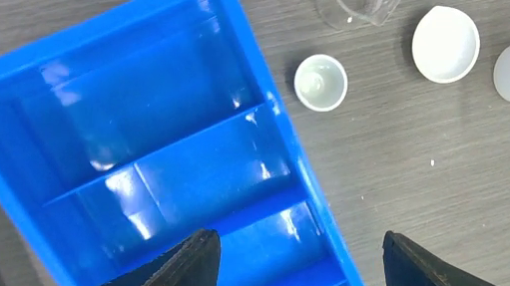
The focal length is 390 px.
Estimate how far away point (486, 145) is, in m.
0.41
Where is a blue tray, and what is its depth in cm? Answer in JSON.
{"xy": [141, 130], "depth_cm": 33.8}
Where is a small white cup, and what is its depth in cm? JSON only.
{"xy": [320, 83], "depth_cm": 34.6}
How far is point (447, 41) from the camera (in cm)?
36.0
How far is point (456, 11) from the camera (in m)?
0.35
